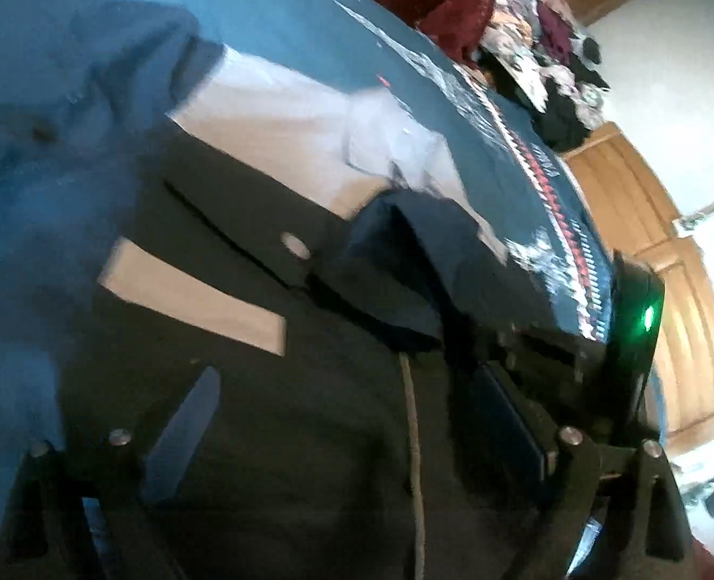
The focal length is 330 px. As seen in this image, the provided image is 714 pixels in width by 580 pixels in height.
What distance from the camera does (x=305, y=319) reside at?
0.17 meters

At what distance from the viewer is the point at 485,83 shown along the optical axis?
1.11m

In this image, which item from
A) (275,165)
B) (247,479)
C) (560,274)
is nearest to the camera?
(247,479)

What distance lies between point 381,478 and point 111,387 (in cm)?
13.9

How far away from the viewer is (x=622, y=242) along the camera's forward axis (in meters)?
0.98

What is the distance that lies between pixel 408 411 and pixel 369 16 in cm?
78.6

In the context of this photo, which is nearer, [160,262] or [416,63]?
[160,262]

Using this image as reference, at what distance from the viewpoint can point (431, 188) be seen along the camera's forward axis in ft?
1.07

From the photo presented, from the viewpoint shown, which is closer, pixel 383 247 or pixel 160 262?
pixel 160 262

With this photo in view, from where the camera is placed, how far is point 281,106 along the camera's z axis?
22.4 cm

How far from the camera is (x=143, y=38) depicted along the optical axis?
143 millimetres

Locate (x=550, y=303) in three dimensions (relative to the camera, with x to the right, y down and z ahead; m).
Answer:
(0.316, 0.024, 0.471)

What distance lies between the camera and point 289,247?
0.18m

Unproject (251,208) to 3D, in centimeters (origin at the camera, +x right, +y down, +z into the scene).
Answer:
(-5.8, -4.5, 17.1)

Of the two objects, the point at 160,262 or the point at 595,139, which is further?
the point at 595,139

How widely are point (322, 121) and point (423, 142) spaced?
16.0 centimetres

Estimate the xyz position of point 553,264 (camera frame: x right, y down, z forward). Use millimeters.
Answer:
(372, -46, 542)

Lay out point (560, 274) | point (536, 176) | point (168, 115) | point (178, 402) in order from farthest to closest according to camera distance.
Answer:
point (536, 176), point (560, 274), point (168, 115), point (178, 402)

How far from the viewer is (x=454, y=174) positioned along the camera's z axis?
15.29 inches

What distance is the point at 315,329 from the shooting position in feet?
0.57

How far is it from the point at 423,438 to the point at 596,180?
4.916 feet

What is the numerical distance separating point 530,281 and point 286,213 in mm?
398

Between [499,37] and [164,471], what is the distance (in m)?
1.67
